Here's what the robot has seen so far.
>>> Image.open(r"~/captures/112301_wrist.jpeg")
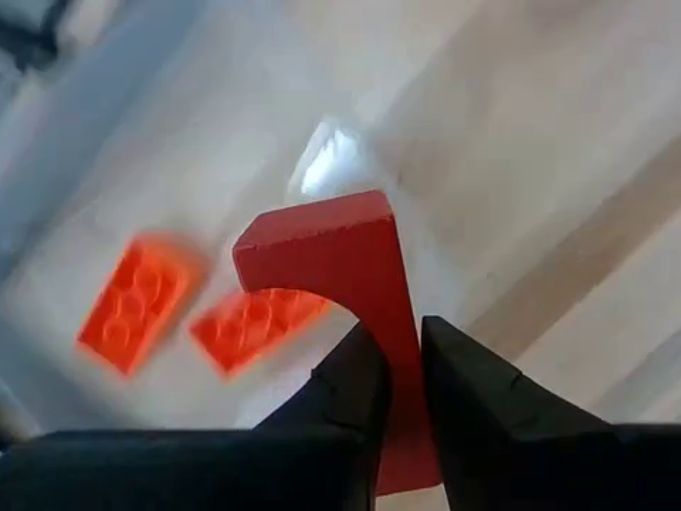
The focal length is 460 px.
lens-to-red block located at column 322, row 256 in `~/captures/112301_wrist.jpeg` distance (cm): 7.9
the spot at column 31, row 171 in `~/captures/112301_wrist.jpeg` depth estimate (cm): 22.6
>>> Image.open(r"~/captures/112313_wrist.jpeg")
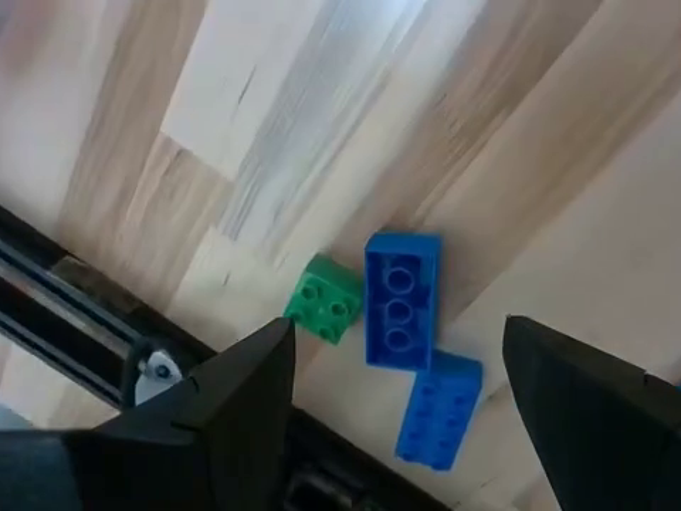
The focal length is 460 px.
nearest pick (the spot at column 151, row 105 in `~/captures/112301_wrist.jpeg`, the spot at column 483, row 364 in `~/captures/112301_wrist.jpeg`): spot at column 483, row 364 in `~/captures/112301_wrist.jpeg`
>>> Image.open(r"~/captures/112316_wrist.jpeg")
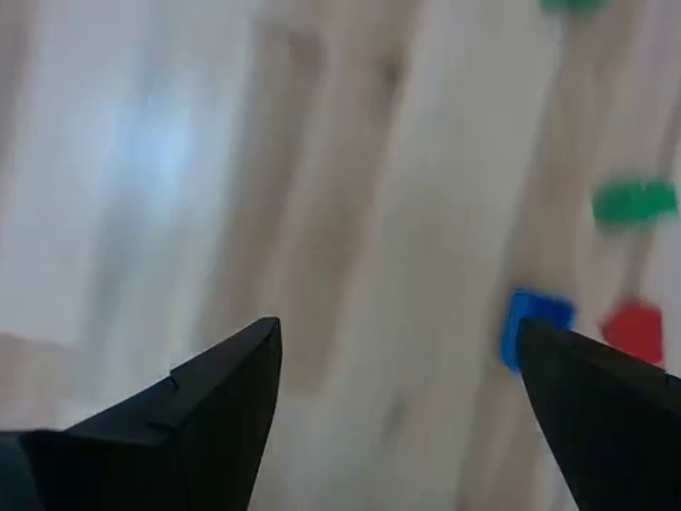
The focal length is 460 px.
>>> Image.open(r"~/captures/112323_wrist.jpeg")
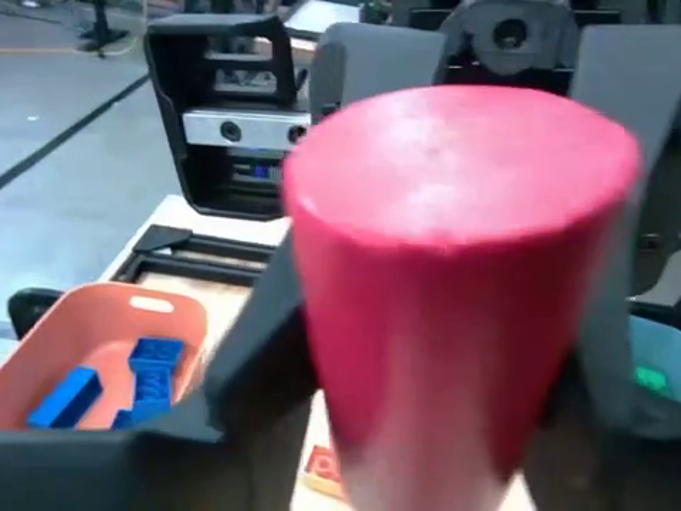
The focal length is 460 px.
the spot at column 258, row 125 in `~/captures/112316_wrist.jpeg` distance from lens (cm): 24.1
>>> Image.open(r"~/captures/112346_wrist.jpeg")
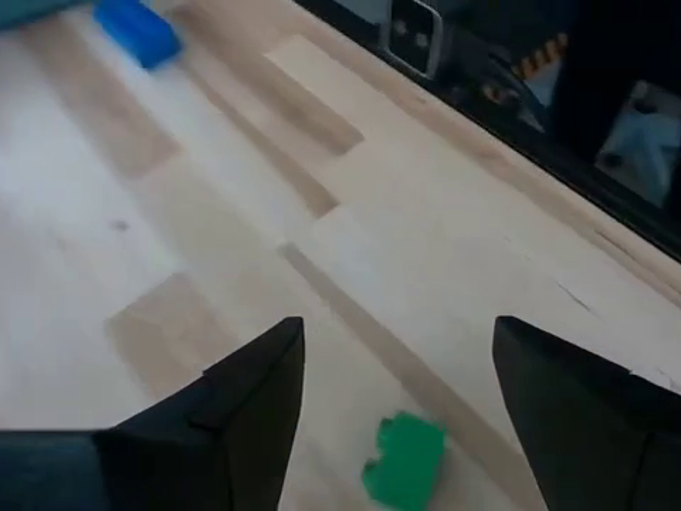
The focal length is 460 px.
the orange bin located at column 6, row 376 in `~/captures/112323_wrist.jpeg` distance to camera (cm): 38.8
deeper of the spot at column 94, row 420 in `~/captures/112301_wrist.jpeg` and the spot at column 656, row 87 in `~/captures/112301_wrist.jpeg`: spot at column 94, row 420 in `~/captures/112301_wrist.jpeg`
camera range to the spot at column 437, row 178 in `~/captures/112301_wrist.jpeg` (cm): 21.5
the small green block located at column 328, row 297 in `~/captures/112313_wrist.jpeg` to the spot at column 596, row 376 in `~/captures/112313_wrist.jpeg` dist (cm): 16.2
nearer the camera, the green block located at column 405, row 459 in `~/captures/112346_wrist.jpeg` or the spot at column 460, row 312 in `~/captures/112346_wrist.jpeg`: green block located at column 405, row 459 in `~/captures/112346_wrist.jpeg`
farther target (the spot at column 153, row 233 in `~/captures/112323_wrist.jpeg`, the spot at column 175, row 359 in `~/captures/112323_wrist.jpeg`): spot at column 153, row 233 in `~/captures/112323_wrist.jpeg`
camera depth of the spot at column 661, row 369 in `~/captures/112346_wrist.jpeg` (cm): 19.8
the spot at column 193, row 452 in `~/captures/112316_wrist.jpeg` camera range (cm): 6.3
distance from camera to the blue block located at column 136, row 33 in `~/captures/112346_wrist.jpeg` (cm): 32.9
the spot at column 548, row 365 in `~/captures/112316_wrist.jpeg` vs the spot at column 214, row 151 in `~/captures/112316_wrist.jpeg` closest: spot at column 548, row 365 in `~/captures/112316_wrist.jpeg`
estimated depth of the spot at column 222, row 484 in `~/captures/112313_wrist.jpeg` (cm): 6.5
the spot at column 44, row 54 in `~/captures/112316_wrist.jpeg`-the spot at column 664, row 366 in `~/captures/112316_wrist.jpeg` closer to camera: spot at column 44, row 54 in `~/captures/112316_wrist.jpeg`
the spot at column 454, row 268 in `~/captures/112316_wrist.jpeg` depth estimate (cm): 27.2
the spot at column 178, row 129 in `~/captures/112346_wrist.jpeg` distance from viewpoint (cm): 30.3
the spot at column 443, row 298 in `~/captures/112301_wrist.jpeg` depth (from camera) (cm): 22.6
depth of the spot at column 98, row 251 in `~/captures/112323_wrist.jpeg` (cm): 187.9
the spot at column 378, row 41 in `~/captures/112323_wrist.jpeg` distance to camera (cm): 9.8
